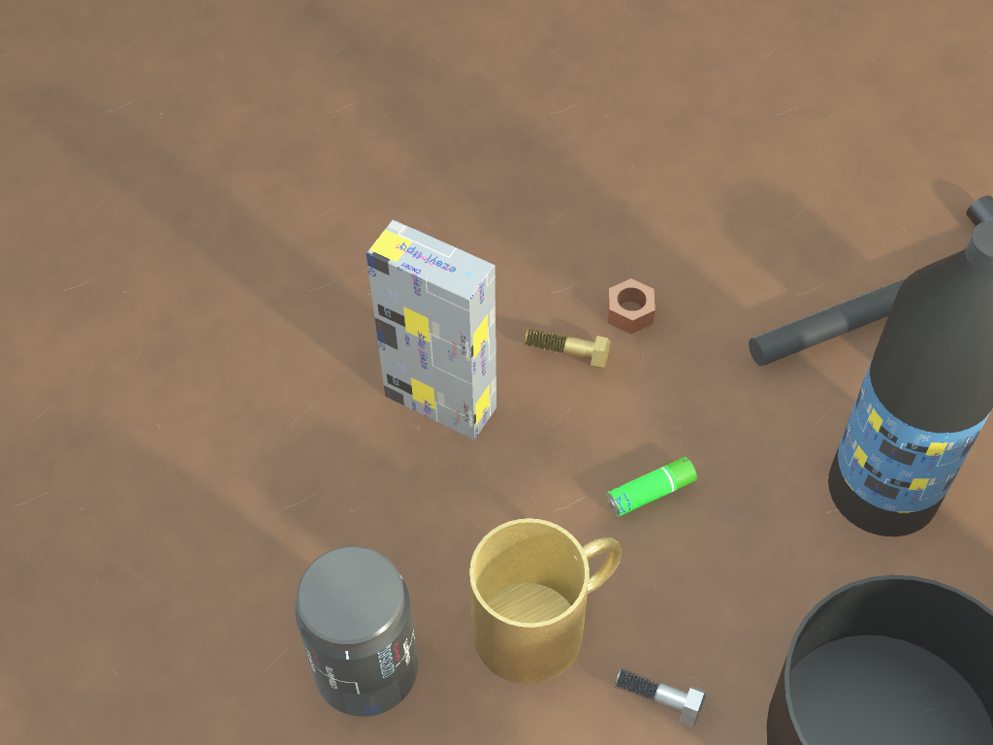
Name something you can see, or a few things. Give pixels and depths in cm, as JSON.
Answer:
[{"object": "bottle", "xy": [920, 395], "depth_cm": 93.9}, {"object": "jar", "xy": [357, 631], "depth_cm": 91.3}]

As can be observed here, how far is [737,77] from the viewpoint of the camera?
54.00 inches

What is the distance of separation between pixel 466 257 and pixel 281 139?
39.6 centimetres

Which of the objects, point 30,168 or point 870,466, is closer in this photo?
point 870,466

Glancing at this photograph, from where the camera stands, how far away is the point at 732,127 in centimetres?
133.5

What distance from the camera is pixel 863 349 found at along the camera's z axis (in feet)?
3.914

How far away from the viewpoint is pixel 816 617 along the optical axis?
38.37 inches

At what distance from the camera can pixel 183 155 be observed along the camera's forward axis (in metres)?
1.320

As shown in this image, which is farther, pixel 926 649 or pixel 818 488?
pixel 818 488

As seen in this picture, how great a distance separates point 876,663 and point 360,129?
67.4 cm

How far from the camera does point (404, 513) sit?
3.640 feet

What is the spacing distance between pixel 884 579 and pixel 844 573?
4.22 inches

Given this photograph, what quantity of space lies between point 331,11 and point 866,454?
2.388 ft

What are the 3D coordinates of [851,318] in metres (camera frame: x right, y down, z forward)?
(0.298, -0.045, 1.183)

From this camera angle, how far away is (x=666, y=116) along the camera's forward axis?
134.3cm

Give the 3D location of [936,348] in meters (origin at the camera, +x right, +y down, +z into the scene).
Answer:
(0.281, -0.015, 0.903)

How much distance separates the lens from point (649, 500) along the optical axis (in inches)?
43.33

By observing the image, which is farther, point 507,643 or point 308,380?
point 308,380
